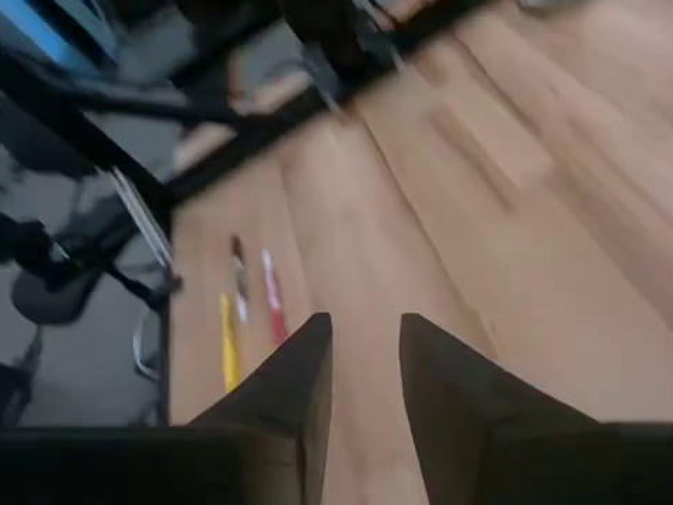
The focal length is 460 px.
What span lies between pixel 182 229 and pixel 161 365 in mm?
227

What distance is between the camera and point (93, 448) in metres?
0.034

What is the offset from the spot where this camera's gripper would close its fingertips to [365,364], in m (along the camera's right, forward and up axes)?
(0.017, 0.296, -0.080)

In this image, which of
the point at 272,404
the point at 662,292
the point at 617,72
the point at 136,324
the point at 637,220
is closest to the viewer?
the point at 272,404

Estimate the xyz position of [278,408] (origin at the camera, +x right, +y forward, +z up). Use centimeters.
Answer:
(-0.8, 6.1, -2.1)

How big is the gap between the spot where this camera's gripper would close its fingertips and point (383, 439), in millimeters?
283

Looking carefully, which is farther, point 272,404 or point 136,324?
point 136,324

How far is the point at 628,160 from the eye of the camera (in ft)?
1.276

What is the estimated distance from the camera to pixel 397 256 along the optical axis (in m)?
0.455

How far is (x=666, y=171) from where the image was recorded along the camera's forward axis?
36.8 centimetres

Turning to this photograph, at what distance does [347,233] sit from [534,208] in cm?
19.3

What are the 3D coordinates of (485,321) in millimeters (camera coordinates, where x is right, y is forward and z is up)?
(121, 372, -57)

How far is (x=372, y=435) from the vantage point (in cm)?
36.6

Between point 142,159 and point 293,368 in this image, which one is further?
point 142,159

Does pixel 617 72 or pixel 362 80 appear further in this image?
pixel 362 80

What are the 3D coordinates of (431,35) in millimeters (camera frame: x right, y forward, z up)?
(132, 635, 302)

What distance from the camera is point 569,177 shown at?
0.408 meters

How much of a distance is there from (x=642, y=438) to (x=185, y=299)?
0.593 metres

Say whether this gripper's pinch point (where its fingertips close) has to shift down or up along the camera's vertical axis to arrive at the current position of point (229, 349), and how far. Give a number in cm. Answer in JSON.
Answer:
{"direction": "down", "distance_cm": 8.6}

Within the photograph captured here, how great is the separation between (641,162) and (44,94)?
655 mm

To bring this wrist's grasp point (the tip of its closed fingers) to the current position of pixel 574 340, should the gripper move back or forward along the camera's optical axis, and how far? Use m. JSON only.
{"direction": "forward", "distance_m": 0.223}

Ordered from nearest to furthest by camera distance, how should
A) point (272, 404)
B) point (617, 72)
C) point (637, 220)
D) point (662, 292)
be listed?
point (272, 404)
point (662, 292)
point (637, 220)
point (617, 72)

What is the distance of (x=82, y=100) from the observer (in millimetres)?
578

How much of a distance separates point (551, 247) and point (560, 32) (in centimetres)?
28.8

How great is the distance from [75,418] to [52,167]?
1.110m

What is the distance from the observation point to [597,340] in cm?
32.5

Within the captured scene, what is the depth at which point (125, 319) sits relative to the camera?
6.741 feet
